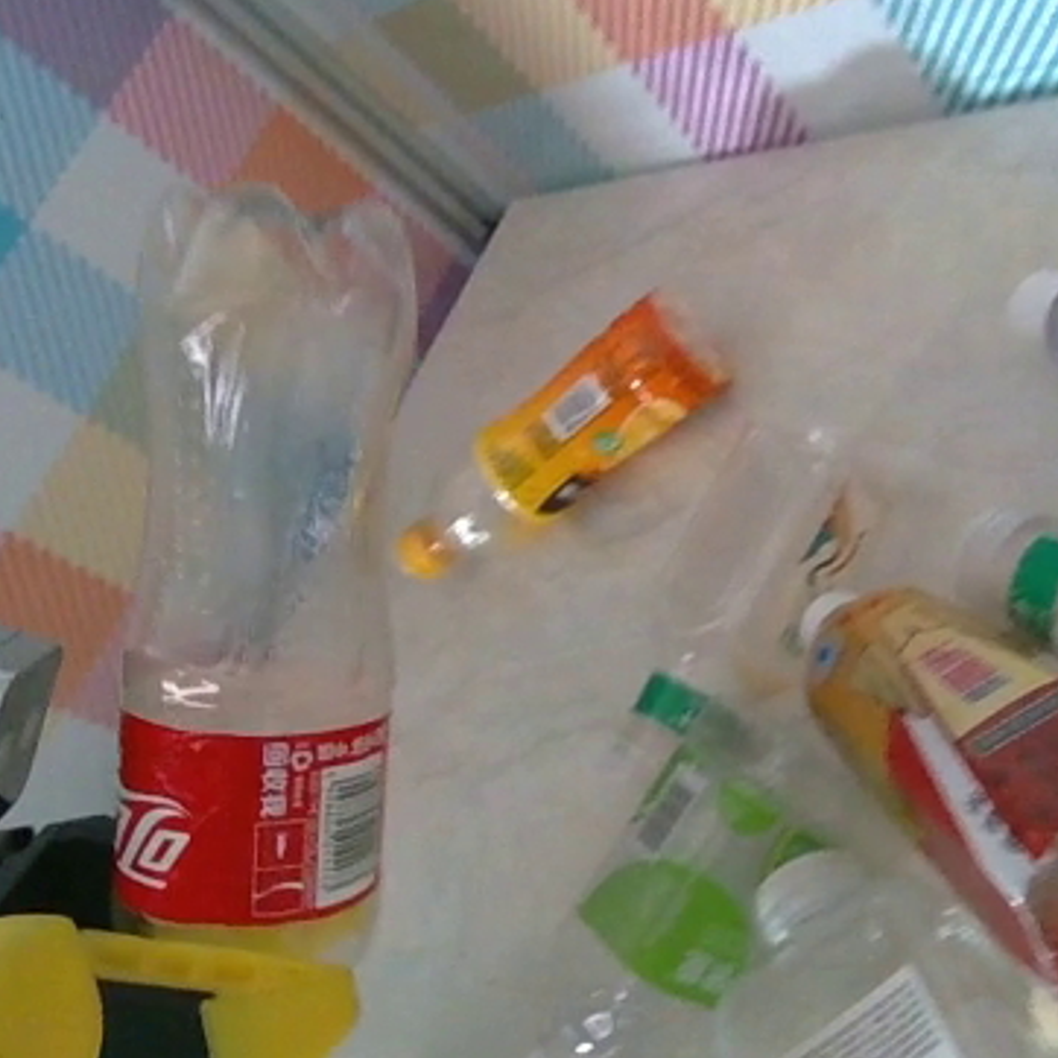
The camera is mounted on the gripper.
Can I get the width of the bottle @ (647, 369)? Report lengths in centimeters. 5
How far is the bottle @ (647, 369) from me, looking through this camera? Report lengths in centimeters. 56
